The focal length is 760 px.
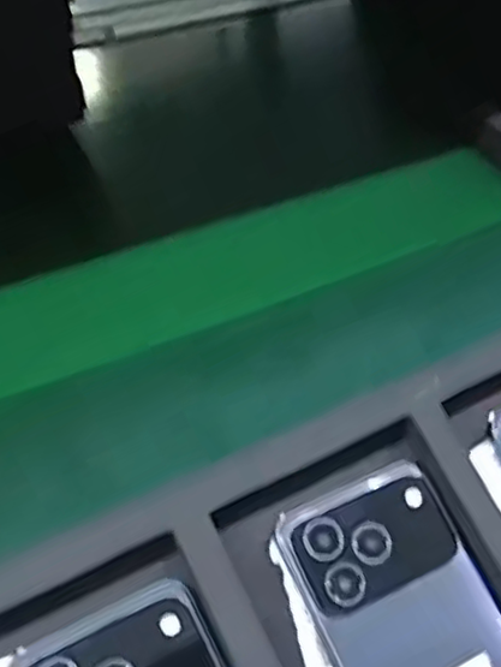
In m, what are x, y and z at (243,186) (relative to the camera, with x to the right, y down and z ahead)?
(-0.010, -0.276, 1.495)

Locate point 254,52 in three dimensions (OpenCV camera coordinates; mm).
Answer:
(10, -479, 1363)

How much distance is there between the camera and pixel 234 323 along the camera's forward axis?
49.5 centimetres

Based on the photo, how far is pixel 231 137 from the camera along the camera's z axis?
144.8 centimetres

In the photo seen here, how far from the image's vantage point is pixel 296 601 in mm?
312

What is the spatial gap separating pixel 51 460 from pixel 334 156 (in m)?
1.079

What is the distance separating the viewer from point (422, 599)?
0.308m

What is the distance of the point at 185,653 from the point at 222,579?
0.031 m

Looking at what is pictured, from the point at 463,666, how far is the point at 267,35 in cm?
122.7

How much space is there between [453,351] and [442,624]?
0.729 feet

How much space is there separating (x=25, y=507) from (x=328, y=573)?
8.35 inches

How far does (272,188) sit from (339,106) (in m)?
0.198

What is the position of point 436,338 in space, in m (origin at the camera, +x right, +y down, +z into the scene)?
(0.122, 0.004, 0.491)

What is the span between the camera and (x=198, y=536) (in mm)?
297

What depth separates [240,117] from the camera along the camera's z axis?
4.691 feet

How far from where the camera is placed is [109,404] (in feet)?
1.572

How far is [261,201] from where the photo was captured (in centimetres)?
150.0

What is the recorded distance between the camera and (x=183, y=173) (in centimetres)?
150.4
